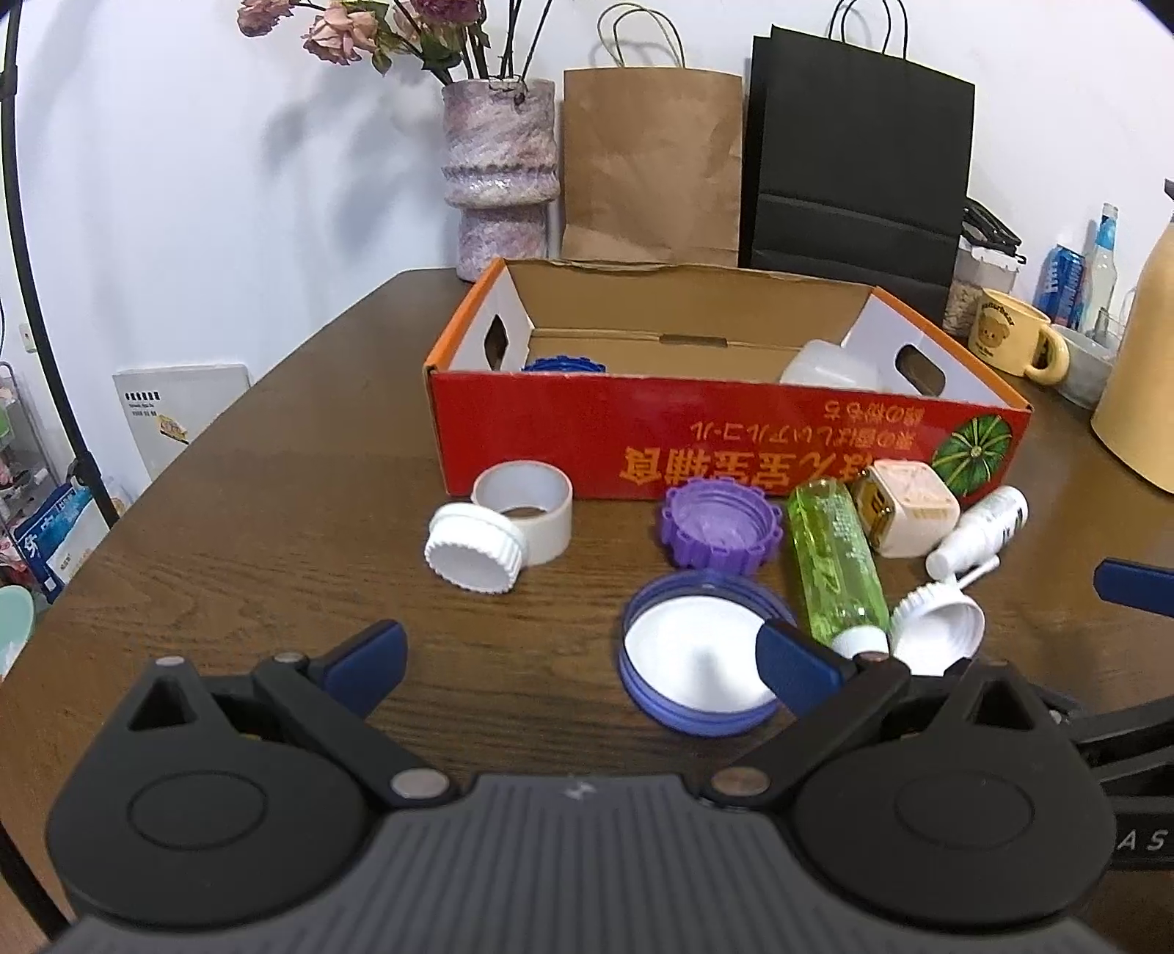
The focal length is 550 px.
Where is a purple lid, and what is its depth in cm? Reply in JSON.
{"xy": [720, 525], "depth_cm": 24.0}
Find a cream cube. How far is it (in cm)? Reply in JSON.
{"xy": [907, 507], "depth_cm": 22.8}
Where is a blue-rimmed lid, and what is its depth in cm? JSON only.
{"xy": [698, 665], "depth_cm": 19.5}
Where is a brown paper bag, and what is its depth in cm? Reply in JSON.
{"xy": [650, 166], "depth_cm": 54.4}
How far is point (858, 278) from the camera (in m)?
0.54
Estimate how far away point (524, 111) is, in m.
0.48
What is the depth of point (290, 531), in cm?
25.4
